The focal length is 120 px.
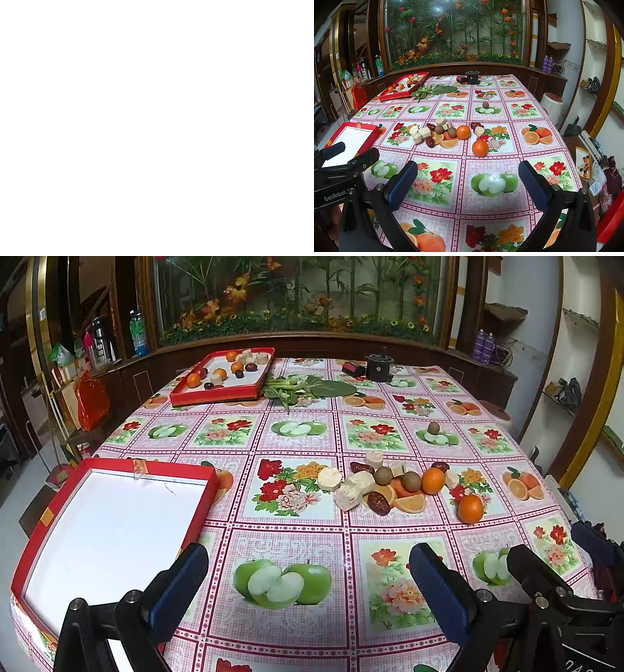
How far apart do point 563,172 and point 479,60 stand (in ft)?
4.149

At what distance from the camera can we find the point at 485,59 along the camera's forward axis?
1130 millimetres

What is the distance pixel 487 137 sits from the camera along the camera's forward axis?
0.269m

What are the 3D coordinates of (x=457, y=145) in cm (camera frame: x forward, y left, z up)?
(25.2, 2.1, -3.8)

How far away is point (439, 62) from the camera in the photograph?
3.778ft

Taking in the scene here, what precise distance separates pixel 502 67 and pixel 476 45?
374 mm

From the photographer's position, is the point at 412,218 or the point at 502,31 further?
the point at 502,31

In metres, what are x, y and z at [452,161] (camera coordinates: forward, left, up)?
(0.222, 0.028, -0.064)

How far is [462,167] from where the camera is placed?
0.211 metres

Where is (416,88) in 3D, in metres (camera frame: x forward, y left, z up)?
(0.501, 0.235, 0.182)

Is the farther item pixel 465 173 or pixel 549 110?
pixel 549 110

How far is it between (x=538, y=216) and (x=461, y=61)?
133.9 centimetres

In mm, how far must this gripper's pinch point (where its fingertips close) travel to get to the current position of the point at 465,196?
82

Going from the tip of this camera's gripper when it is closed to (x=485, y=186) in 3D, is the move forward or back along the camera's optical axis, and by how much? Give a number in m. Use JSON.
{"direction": "forward", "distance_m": 0.052}

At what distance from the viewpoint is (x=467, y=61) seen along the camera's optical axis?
1.139 metres

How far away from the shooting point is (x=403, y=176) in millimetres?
75

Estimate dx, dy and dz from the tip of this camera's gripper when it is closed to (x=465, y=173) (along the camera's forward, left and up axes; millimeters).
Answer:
(72, 4, -45)

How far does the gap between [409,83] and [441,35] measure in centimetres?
85.4

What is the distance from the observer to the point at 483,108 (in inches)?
14.41

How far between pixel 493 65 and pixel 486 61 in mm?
103

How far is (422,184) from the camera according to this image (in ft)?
0.596

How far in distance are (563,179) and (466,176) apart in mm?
189

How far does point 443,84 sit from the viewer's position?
55.0cm

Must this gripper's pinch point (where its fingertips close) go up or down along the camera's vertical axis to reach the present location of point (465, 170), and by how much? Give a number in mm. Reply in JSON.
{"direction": "down", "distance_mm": 40}

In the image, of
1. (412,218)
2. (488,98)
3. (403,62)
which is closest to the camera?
(412,218)

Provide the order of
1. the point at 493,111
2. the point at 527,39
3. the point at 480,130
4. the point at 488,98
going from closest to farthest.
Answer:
1. the point at 480,130
2. the point at 493,111
3. the point at 488,98
4. the point at 527,39

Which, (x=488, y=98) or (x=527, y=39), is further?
(x=527, y=39)
